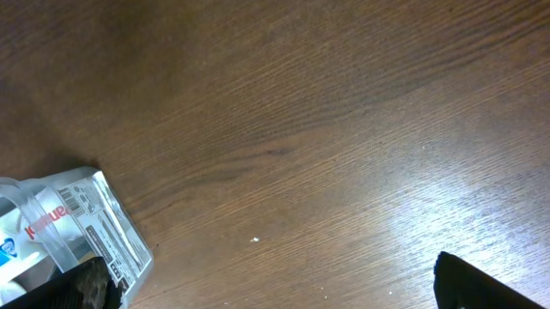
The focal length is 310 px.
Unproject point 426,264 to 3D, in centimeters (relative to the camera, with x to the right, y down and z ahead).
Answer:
(13.6, 9.8, 28.4)

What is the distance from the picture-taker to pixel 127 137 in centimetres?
26.7

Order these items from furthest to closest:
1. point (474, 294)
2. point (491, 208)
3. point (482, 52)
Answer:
point (491, 208), point (482, 52), point (474, 294)

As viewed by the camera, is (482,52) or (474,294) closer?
(474,294)

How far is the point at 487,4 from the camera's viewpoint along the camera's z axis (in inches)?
9.64

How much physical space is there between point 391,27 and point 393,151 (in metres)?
0.098

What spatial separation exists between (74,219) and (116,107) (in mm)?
100

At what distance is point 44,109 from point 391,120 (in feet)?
0.974

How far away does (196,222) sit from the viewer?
28.0 cm

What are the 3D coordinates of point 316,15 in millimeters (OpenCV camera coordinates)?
(32, -108, 248)

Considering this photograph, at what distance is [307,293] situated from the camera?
29.1 centimetres

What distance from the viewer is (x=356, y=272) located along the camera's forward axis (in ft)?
0.940

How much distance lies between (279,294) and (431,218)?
152 millimetres

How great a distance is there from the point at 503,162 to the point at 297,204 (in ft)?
0.569

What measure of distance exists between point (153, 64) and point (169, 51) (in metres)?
0.017

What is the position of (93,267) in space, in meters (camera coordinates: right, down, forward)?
(-0.048, 0.030, 0.080)

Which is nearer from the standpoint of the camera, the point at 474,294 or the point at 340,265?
the point at 474,294

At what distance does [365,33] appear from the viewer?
0.819ft

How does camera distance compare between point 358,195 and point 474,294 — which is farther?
point 358,195

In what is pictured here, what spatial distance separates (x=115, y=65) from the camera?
0.840ft

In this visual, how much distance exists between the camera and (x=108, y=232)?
0.241m

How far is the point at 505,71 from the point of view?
25.3 cm

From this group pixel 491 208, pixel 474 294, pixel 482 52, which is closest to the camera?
pixel 474 294
